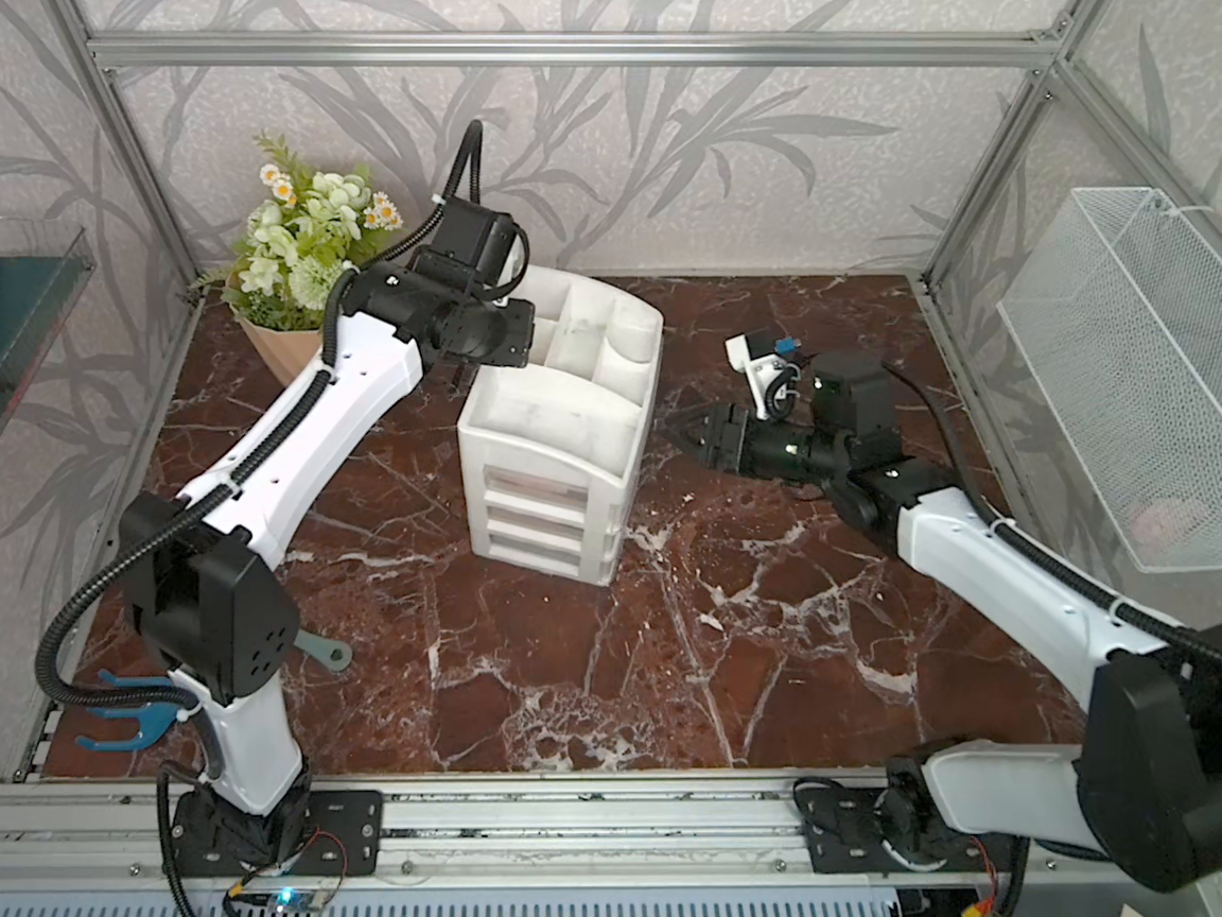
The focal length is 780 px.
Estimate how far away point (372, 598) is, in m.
0.90
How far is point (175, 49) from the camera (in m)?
0.95
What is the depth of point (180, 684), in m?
0.53
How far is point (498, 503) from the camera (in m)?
0.84
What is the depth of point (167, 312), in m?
1.22
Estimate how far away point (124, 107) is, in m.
1.02
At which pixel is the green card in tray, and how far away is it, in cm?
(12, 304), 77.5 cm
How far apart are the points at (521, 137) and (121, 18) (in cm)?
51.4
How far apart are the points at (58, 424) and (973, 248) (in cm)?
128.3
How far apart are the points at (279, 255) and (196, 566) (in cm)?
41.4
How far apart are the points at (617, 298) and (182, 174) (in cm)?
67.3
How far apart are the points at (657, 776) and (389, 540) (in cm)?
39.3
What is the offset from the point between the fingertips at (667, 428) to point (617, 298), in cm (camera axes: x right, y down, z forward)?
-4.7, -13.9, 4.9
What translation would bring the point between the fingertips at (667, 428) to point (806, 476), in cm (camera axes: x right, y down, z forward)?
11.0, 3.3, -10.5
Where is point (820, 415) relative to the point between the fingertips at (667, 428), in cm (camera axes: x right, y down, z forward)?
11.0, -2.6, -13.7
